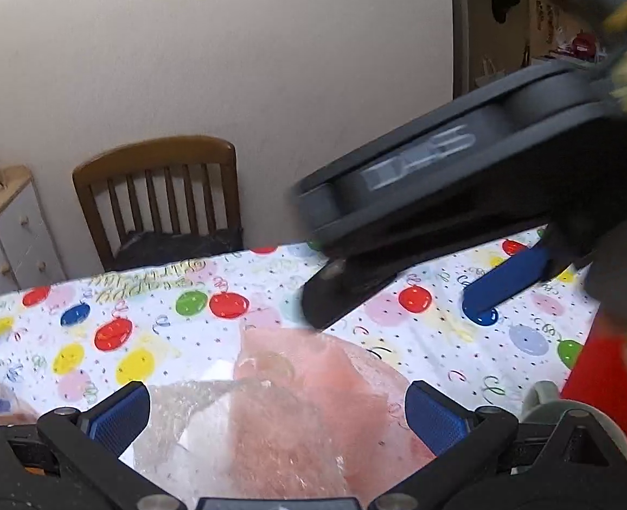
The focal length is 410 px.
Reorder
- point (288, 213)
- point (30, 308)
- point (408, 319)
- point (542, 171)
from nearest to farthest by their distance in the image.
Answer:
1. point (542, 171)
2. point (408, 319)
3. point (30, 308)
4. point (288, 213)

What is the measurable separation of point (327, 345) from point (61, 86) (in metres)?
0.979

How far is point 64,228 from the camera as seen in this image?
98.3 cm

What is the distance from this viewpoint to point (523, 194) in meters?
0.095

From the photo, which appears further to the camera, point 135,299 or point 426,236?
point 135,299

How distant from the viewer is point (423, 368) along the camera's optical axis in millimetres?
318

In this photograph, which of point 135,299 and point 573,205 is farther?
point 135,299

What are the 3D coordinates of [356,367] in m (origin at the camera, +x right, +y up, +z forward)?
(0.026, -0.067, 0.236)

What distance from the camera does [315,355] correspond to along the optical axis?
23.3 cm

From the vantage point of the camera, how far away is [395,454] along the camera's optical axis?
20.5cm

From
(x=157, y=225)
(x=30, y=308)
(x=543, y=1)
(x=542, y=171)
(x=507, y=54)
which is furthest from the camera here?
(x=507, y=54)

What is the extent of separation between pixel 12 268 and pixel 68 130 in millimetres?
390

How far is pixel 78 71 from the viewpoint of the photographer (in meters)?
0.813

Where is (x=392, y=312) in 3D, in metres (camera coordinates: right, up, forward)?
(0.076, -0.054, 0.382)

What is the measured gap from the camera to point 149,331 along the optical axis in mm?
363

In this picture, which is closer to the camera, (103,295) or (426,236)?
(426,236)

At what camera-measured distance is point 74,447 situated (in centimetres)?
6.6

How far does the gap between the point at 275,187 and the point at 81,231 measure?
565mm

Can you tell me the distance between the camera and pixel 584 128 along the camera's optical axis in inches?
2.80

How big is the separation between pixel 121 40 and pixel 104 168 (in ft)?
1.091

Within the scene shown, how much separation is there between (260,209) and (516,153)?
3.582 ft

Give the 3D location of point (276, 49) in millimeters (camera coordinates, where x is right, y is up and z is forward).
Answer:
(-85, 530, 950)

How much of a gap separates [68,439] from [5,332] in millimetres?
423
